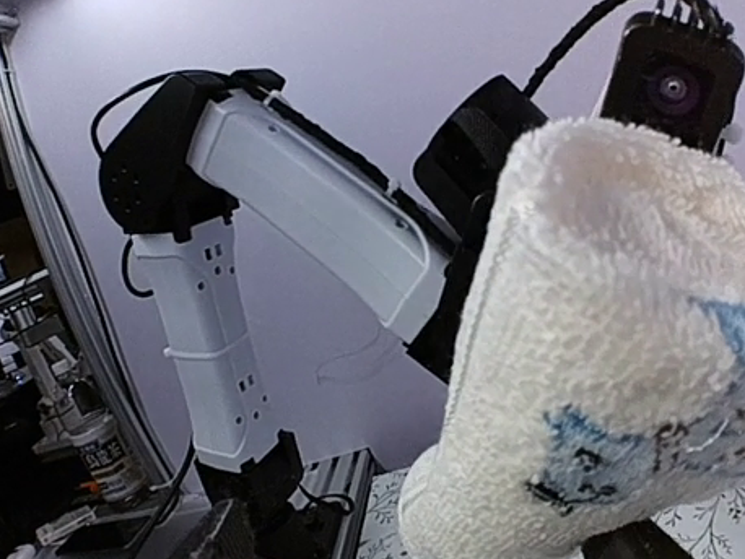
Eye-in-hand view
Input: If you want to line up with the cream towel located at (654,361), is it a left or a right move?
a) left
b) right
Output: b
Input: quick one: wrist camera frame, up or down for the fingers to point at the cream towel located at (654,361)
a) up
b) down
Output: a
